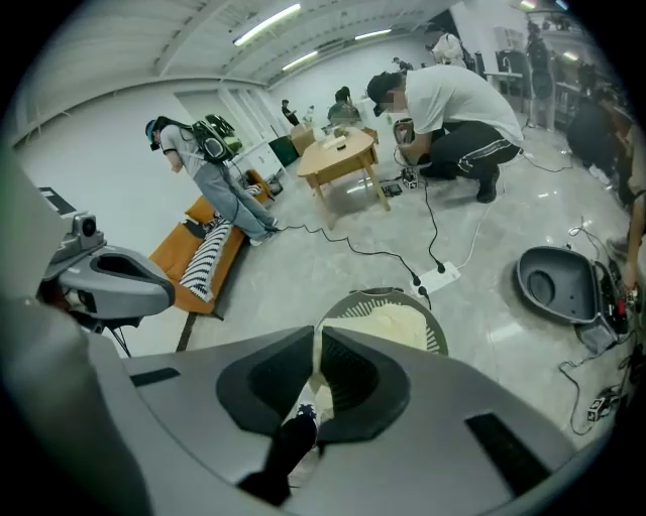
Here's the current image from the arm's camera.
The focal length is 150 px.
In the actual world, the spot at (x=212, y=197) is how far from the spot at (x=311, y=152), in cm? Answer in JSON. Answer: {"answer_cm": 86.7}
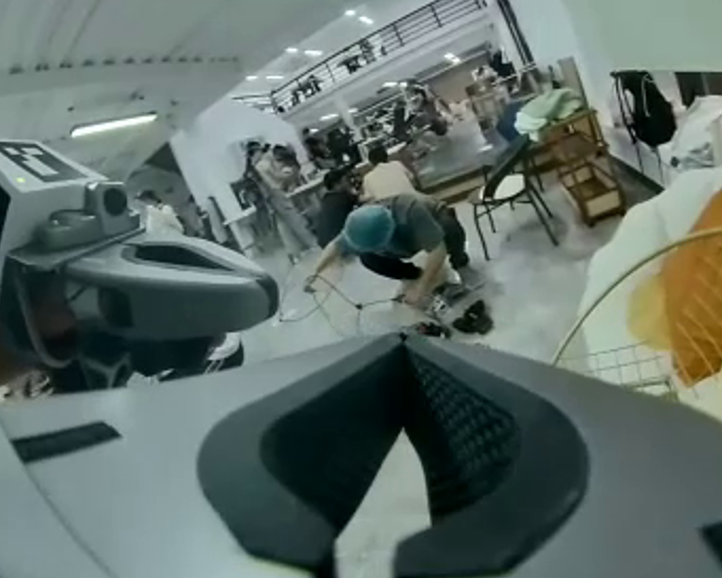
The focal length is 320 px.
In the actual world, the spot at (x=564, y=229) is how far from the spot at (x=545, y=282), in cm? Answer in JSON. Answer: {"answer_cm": 53.1}
